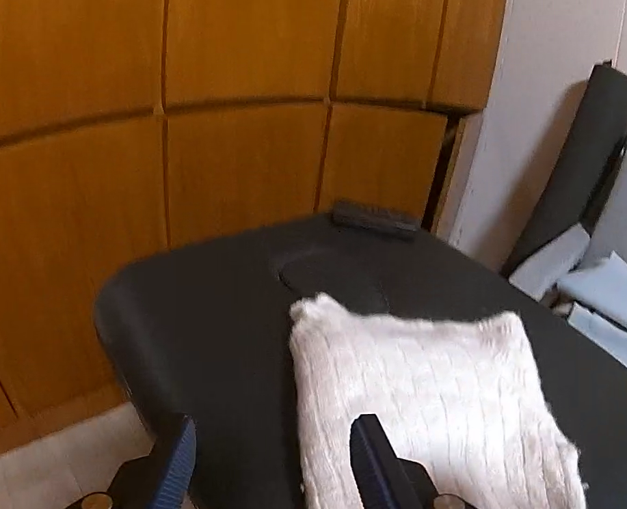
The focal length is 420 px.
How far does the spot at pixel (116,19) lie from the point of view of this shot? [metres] The spot at pixel (116,19) sits about 0.484 metres away.
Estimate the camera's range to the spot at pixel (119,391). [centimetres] Maybe 83.4 centimetres.
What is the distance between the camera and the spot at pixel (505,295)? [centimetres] 57.7 centimetres.
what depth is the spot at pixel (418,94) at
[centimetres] I'd estimate 99.6 centimetres.
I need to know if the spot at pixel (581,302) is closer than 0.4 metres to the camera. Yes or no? No.
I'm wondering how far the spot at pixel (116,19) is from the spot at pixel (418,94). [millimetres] Close to 746 millimetres.
